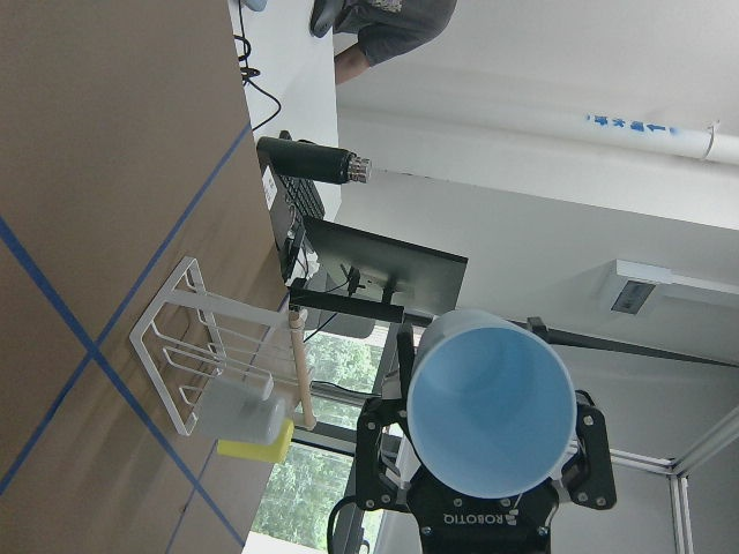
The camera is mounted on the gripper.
how much behind pixel (319, 234) is pixel (454, 177)
Reply in plain English.
Around 4.3 ft deeper.
So how far away from us is pixel (634, 45) in this picture? Reply in plain English.
Close to 7.8 ft.
Is it pixel (293, 83) or pixel (579, 43) that's closer to the camera? Reply in plain English.
Pretty sure it's pixel (293, 83).
Where along the depth axis is pixel (624, 224), counting from the camera? Reply in plain English.
Its depth is about 7.5 ft.
Could you estimate how far pixel (2, 193) is from the camera? Reply in plain English.
Roughly 1.3 ft.
Pixel (579, 43) to pixel (454, 177), how far? Reply in plain English.
Roughly 2.8 ft.
